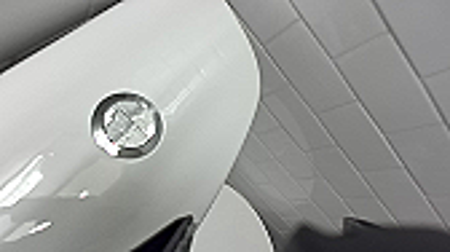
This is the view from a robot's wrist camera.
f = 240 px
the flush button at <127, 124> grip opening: 5.6cm
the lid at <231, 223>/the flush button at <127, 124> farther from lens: the lid
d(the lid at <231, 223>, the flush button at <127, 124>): 57.5cm
